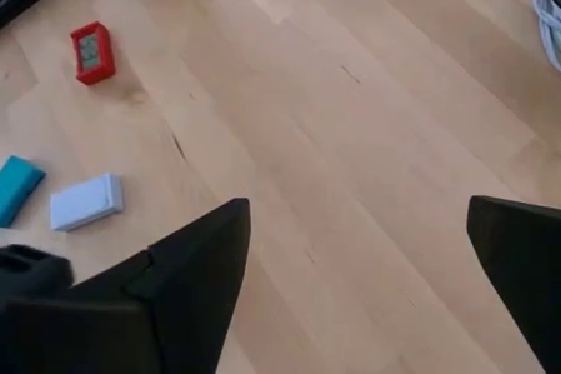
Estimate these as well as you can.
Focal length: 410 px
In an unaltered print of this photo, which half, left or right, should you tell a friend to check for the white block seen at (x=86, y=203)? Left
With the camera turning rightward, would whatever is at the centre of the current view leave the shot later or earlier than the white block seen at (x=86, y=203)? Later
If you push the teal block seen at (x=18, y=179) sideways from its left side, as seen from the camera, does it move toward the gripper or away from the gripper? Toward the gripper
